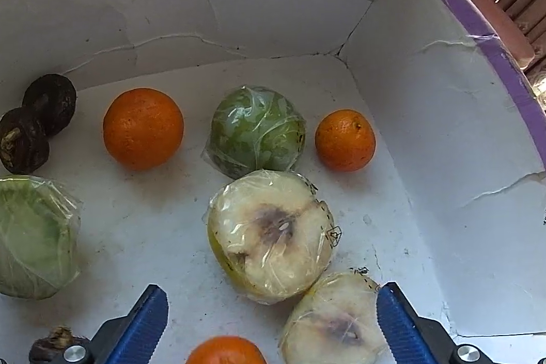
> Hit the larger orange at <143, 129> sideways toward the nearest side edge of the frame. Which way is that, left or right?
left
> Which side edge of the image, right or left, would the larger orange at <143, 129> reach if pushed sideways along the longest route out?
right
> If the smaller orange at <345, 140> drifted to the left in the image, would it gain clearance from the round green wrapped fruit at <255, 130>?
no
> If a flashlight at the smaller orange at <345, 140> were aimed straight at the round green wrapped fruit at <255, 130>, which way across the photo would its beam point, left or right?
left
